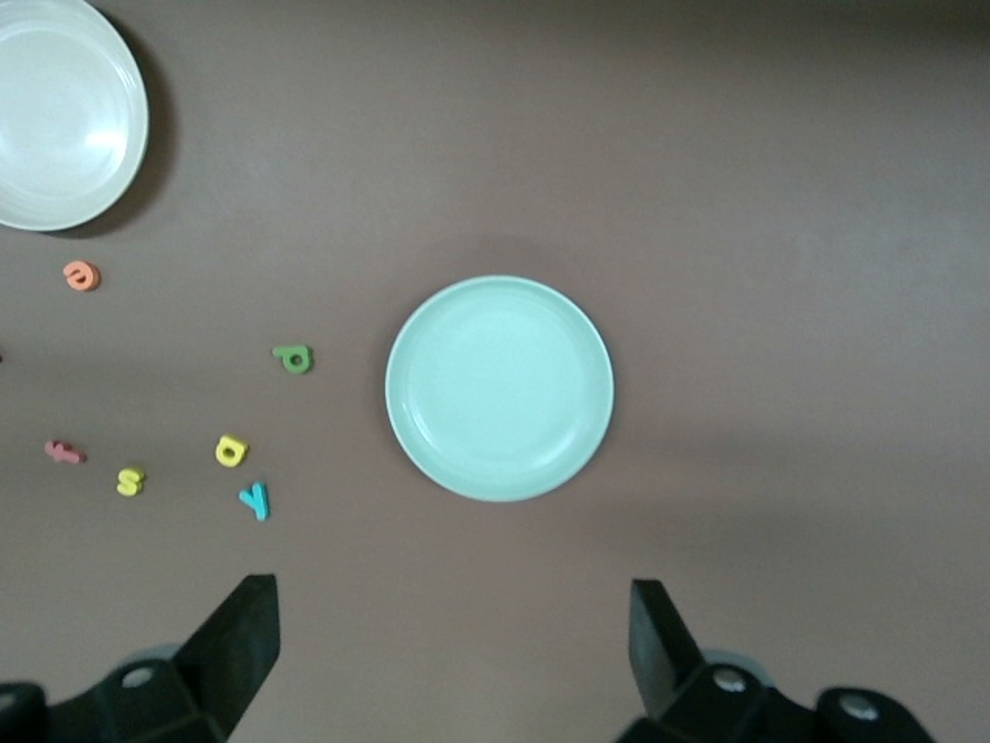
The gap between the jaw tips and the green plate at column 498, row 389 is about 15.1 in.
